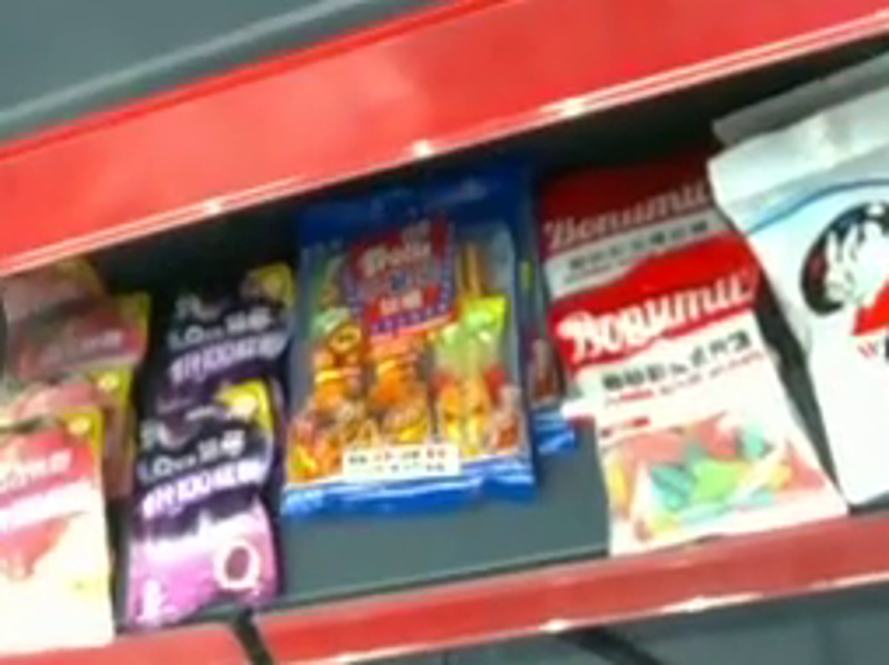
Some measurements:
Could you tell me the width of the bags at x=407, y=386 (cm)?
=> The bags at x=407, y=386 is roughly 15.1 cm across.
i need the depth for the bags at x=407, y=386
[cm]
=> The camera is separated from the bags at x=407, y=386 by 72.3 cm.
